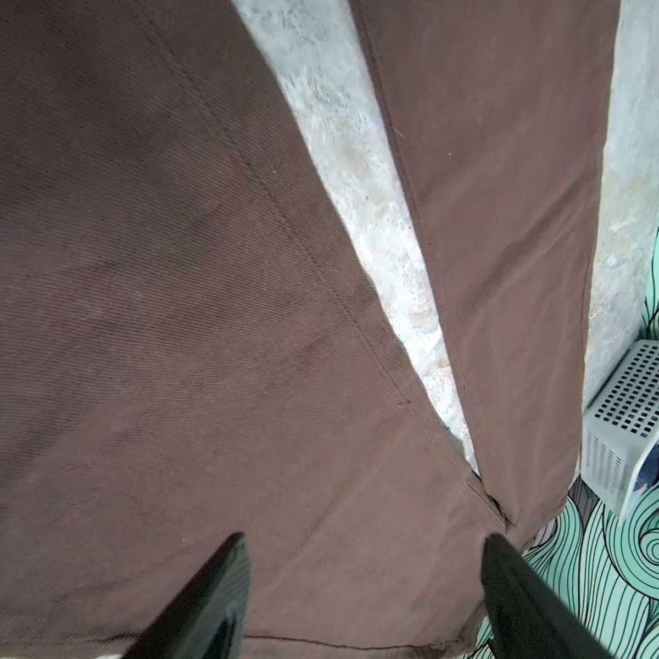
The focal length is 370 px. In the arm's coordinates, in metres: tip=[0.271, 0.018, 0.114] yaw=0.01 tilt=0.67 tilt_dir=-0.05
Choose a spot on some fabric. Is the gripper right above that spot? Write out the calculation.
Fabric: at (133, 380)
Where the gripper would land: (214, 362)
Gap right in the image ≈ -0.032 m
Gap up in the image ≈ 0.004 m
Image right, in the arm's axes = (cos(yaw), sin(yaw)) = (cos(0.01), sin(0.01)) = (1.000, 0.010)
Image up, in the arm's axes = (-sin(yaw), cos(yaw)) = (-0.010, 1.000)
Move = gap right * image right + gap up * image up = -0.032 * (1.000, 0.010) + 0.004 * (-0.010, 1.000) = (-0.032, 0.004) m
Goal = tip + move = (0.271, 0.018) + (-0.032, 0.004) = (0.239, 0.022) m
Length of the move = sqrt((-0.032)^2 + 0.004^2) = 0.032 m
Lined up (within 0.02 m)? 0.032 >= 0.02, so no
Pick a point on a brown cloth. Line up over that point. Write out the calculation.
Brown cloth: at (491, 76)
Where the gripper would land: (214, 362)
Gap right in the image ≈ 0.176 m
Gap up in the image ≈ 0.110 m
Image right, in the arm's axes = (cos(yaw), sin(yaw)) = (cos(0.01), sin(0.01)) = (1.000, 0.010)
Image up, in the arm's axes = (-sin(yaw), cos(yaw)) = (-0.010, 1.000)
Move = gap right * image right + gap up * image up = 0.176 * (1.000, 0.010) + 0.110 * (-0.010, 1.000) = (0.175, 0.112) m
Goal = tip + move = (0.271, 0.018) + (0.175, 0.112) = (0.446, 0.130) m
Length of the move = sqrt(0.175^2 + 0.112^2) = 0.208 m
Already lined up (within 0.02 m)? 0.208 >= 0.02, so no
